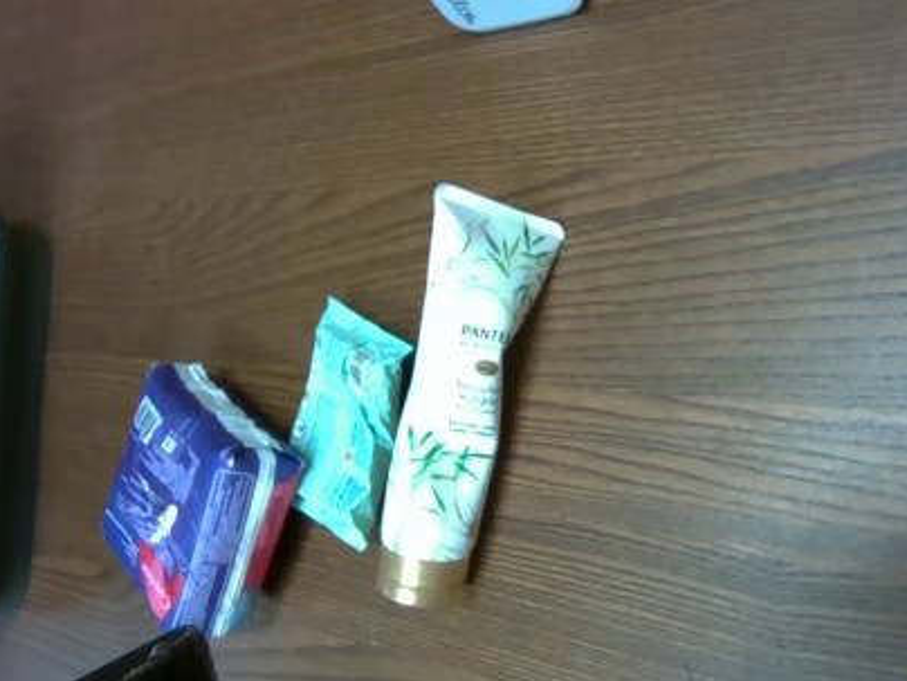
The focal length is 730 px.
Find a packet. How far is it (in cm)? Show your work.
Pixel: (342, 434)
Edges: (323, 525), (367, 321)
Size in the image = sqrt((367 - 323)^2 + (525 - 321)^2) = 209 px
True size ≈ 12.4 cm
Distance from the camera = focal length * true size / size in the image = 730 * 12.4 / 209 = 43.3 cm
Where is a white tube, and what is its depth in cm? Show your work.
Pixel: (492, 243)
Edges: (389, 597), (501, 206)
Size in the image = sqrt((501 - 389)^2 + (597 - 206)^2) = 407 px
True size ≈ 21.1 cm
Distance from the camera = focal length * true size / size in the image = 730 * 21.1 / 407 = 37.8 cm
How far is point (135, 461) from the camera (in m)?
0.45
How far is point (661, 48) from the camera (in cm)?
38.5
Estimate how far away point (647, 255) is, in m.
0.38
